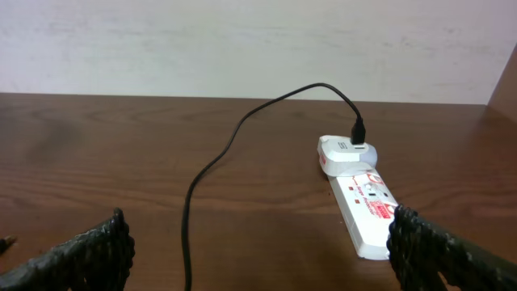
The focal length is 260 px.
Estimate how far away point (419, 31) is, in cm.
54.0
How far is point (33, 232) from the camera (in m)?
0.291
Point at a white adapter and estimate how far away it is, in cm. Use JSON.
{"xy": [367, 202], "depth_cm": 30.2}
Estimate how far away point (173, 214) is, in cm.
31.5
